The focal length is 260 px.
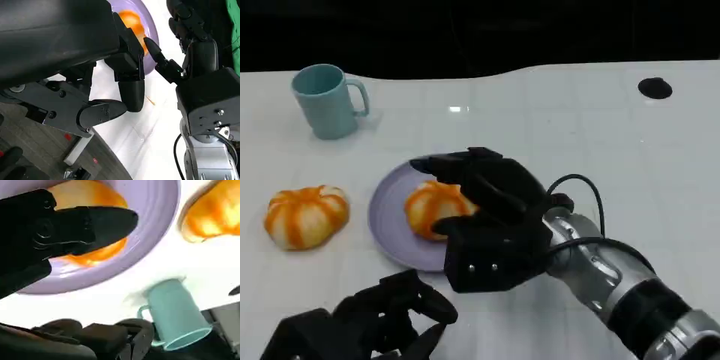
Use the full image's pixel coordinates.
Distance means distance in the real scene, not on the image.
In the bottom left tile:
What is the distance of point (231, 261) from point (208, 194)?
0.682 feet

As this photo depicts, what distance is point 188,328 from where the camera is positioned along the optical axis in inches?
14.95

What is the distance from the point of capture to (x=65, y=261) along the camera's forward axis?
278 millimetres

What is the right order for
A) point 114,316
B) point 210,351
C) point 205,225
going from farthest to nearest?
point 210,351 → point 114,316 → point 205,225

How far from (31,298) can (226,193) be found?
0.834 ft

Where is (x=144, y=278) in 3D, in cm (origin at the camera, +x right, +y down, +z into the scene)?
(3.6, 1.3, 39.3)

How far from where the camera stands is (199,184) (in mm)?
271

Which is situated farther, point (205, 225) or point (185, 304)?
point (185, 304)

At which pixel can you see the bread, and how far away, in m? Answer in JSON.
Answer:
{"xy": [90, 195], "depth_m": 0.193}

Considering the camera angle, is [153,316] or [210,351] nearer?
[153,316]

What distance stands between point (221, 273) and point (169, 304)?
141 millimetres

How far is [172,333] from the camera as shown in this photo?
383mm

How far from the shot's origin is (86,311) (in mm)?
419

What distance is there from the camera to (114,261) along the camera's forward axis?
29.8cm

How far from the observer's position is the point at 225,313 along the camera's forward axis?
212.9 centimetres

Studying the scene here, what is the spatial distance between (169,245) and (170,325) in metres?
0.12

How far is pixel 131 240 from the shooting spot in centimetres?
28.2

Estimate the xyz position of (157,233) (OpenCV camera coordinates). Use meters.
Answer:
(0.038, -0.037, 0.272)
